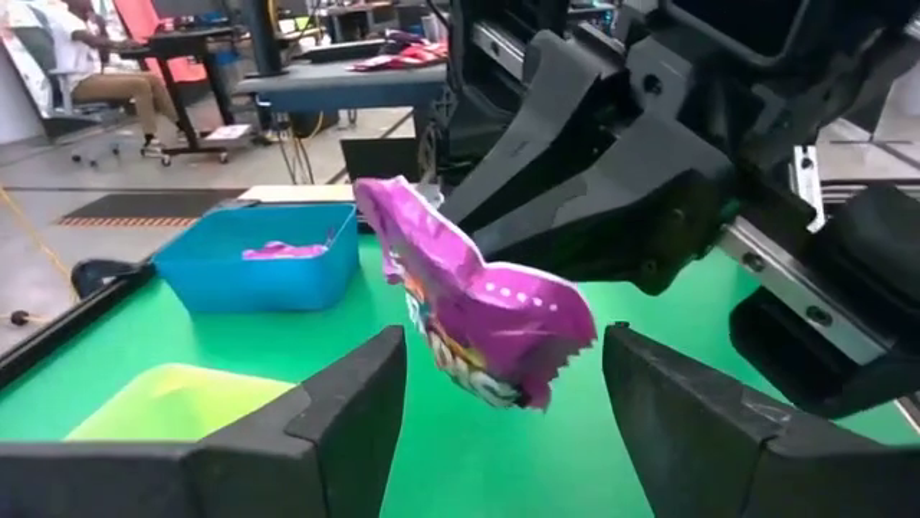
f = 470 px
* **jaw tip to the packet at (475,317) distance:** 2.0 cm
